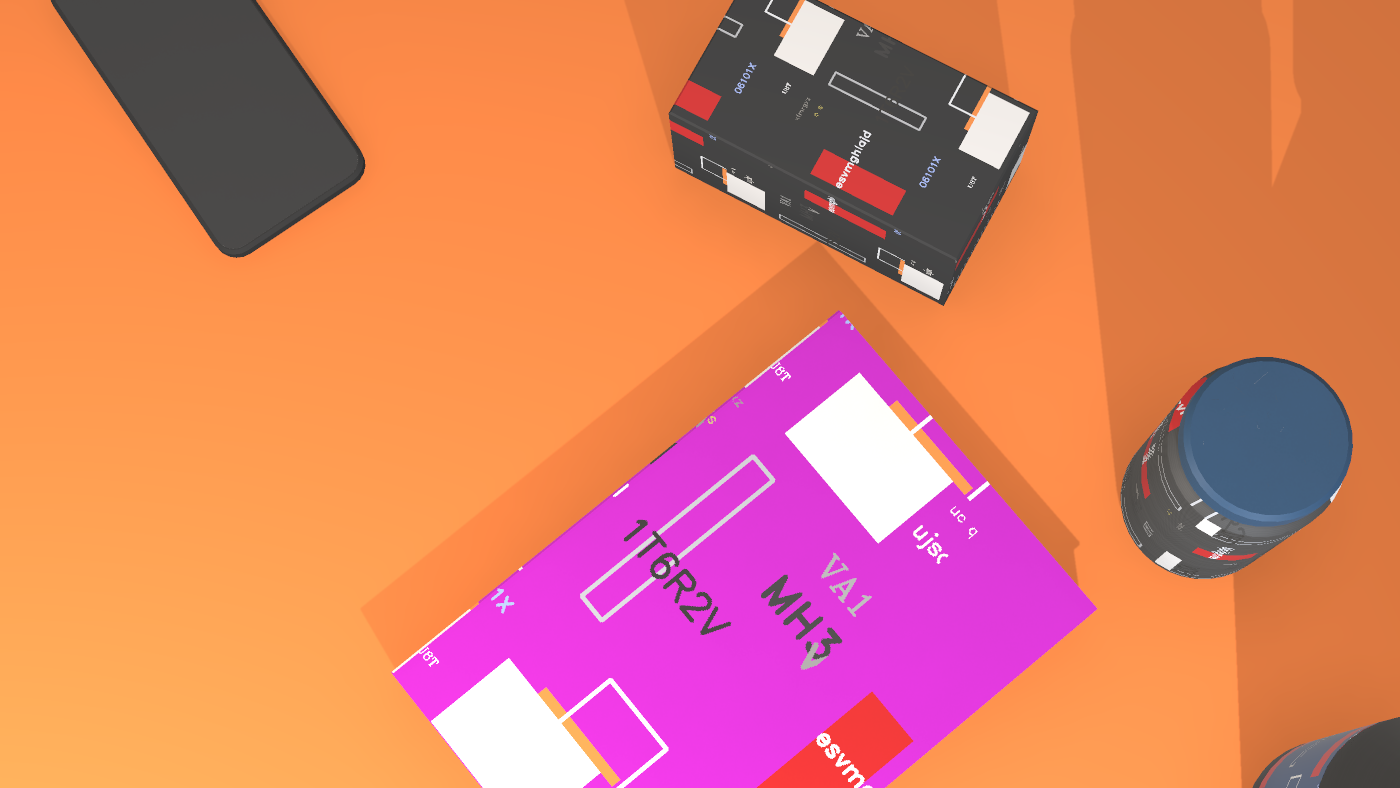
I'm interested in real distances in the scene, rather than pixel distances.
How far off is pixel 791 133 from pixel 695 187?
8.1cm

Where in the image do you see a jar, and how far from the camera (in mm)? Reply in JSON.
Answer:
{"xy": [1236, 467], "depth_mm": 800}

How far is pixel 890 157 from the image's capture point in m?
0.90

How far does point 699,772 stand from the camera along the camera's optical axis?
895 millimetres

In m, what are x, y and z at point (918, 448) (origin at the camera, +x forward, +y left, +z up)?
(0.919, -0.086, -0.021)

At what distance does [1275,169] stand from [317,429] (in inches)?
16.06

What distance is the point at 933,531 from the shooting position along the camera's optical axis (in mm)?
912

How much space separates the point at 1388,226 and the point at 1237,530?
8.17 inches

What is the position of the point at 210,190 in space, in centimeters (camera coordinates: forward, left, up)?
(96.6, 20.2, 8.4)

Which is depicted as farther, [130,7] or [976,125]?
[130,7]

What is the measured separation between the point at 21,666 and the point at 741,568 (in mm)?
292

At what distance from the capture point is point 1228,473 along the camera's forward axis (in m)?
0.80

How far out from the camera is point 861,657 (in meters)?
0.90

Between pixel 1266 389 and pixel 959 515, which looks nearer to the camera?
pixel 1266 389

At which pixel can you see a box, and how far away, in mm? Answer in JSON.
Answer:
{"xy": [850, 138], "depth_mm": 898}

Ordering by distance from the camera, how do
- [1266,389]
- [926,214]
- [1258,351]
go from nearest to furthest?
[1266,389] < [926,214] < [1258,351]

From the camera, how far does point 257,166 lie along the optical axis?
0.97 metres

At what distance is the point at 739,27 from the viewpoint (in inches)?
35.78

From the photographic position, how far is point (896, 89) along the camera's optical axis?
90.2 cm
